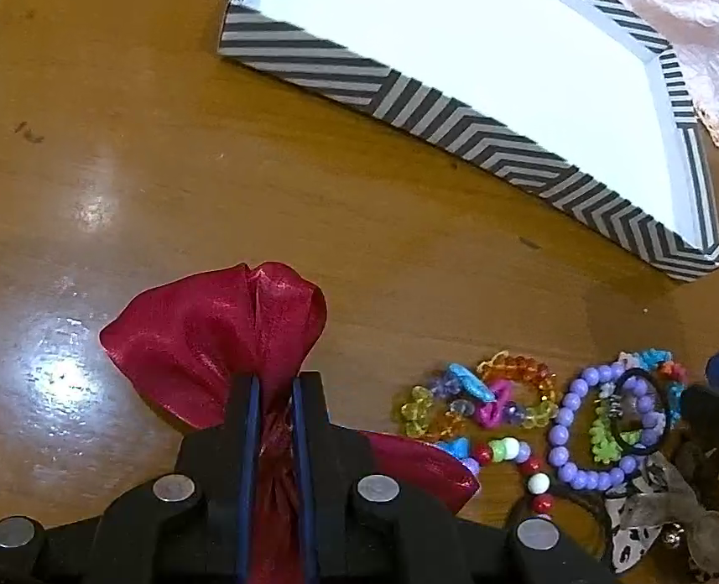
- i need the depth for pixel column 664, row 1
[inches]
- Approximately 14.8 in
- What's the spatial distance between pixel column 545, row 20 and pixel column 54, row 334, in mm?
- Approximately 383 mm
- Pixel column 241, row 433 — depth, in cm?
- Approximately 9.6 cm
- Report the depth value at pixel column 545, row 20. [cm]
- Approximately 34.0 cm
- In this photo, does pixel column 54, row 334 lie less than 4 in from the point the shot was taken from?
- No
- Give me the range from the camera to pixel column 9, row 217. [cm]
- Approximately 16.6 cm
